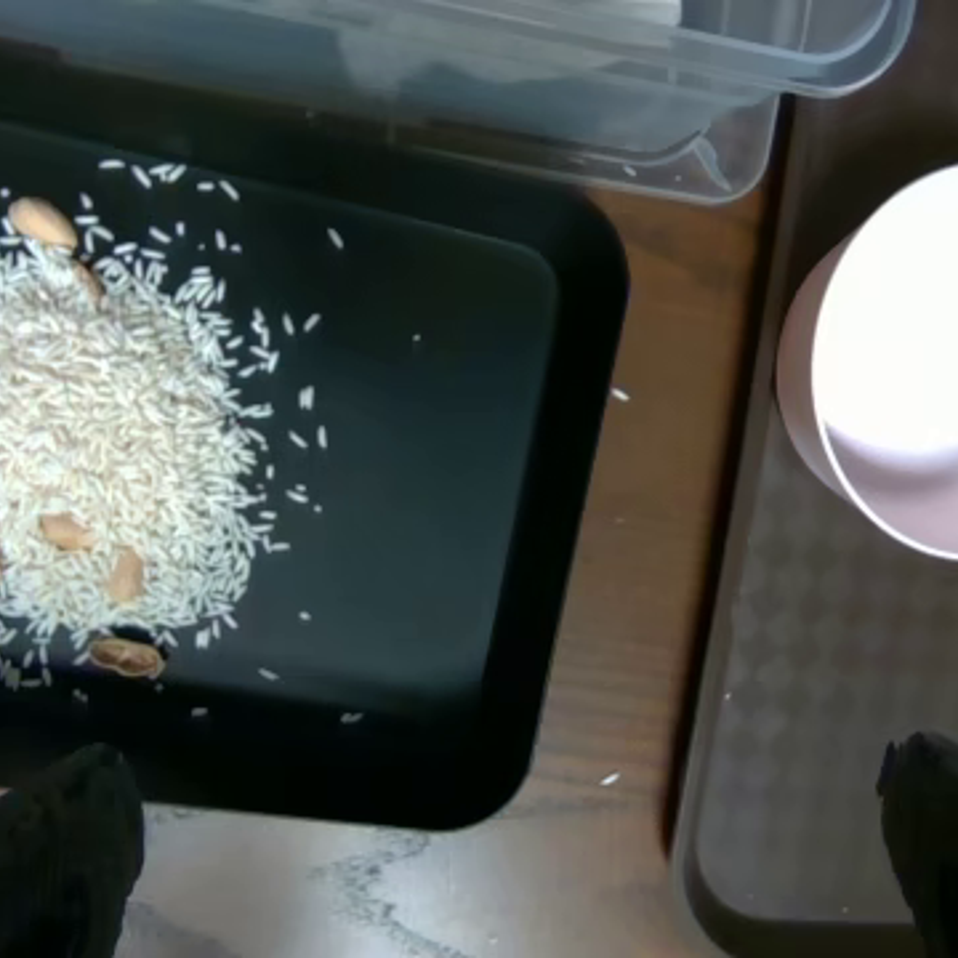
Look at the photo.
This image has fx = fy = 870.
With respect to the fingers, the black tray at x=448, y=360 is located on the left.
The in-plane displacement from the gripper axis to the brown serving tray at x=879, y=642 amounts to 137 millimeters right and 119 millimeters down.
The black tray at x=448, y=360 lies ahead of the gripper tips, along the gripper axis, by 193 millimeters.
